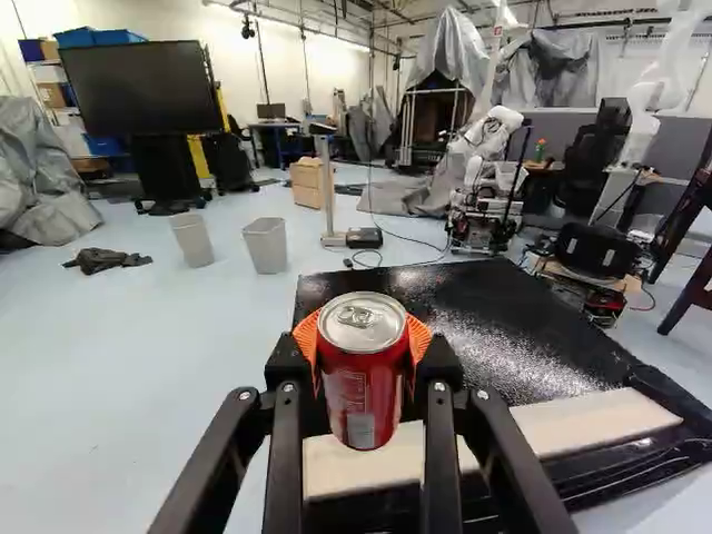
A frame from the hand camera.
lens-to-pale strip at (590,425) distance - 10.8 inches
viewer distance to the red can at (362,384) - 6.1 inches
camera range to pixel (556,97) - 128.6 inches
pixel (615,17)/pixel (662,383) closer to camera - Pixel (662,383)
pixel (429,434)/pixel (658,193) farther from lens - Pixel (658,193)
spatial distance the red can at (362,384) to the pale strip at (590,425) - 11.0 inches
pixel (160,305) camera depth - 70.5 inches
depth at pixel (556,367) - 13.4 inches
